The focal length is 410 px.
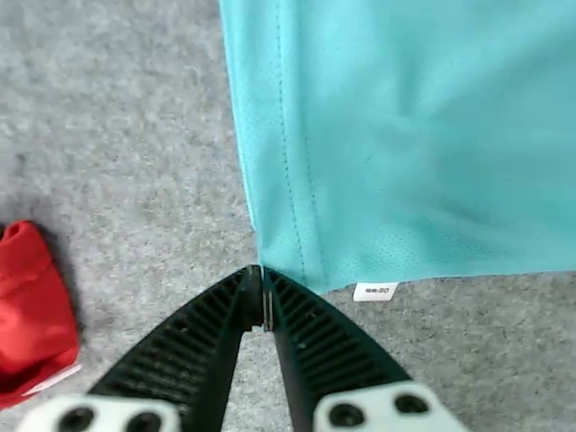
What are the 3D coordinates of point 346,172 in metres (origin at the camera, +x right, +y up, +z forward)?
(0.022, 0.012, 0.131)

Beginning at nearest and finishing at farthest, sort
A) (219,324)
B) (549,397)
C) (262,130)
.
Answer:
(219,324)
(262,130)
(549,397)

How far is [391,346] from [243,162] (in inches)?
3.91

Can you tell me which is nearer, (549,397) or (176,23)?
(176,23)

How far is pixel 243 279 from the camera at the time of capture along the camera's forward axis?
123mm

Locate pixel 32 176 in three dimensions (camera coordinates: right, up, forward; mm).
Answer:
(-82, 11, 137)

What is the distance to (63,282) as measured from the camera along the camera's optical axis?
0.508ft

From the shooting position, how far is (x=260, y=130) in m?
0.125

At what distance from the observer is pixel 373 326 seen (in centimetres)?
16.5

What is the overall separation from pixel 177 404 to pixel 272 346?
9.4 cm

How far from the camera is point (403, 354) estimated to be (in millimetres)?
171

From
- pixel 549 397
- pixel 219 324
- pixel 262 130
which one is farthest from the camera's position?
pixel 549 397

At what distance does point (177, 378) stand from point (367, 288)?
0.299ft

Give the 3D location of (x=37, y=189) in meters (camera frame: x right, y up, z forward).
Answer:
(-0.081, 0.007, 0.139)

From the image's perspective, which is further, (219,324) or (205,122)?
(205,122)

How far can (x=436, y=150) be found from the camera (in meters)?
0.129

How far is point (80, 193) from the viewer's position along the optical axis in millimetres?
140

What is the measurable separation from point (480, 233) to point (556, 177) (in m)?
0.029

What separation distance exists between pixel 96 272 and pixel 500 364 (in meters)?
0.167

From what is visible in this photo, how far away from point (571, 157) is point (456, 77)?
4.6 cm

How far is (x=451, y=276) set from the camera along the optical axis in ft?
0.479

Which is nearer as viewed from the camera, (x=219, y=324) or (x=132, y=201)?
(x=219, y=324)

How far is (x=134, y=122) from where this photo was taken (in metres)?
0.130
